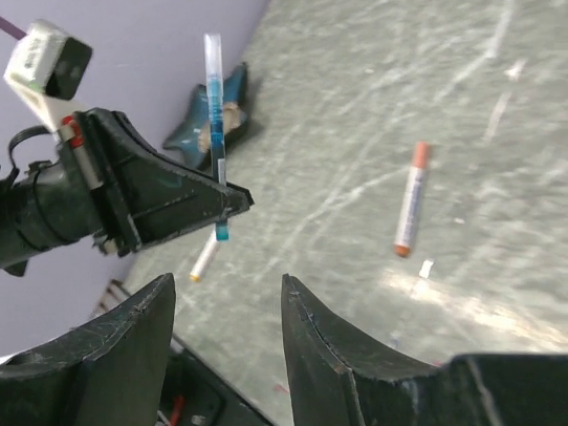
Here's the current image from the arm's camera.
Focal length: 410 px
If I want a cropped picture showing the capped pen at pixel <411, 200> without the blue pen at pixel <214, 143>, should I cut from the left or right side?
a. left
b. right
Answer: a
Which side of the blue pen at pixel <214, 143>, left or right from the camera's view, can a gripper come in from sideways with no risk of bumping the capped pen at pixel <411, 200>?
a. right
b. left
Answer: b
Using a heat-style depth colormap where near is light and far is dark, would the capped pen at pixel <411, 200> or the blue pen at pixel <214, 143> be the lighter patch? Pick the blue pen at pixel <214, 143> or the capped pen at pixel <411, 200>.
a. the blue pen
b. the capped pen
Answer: a
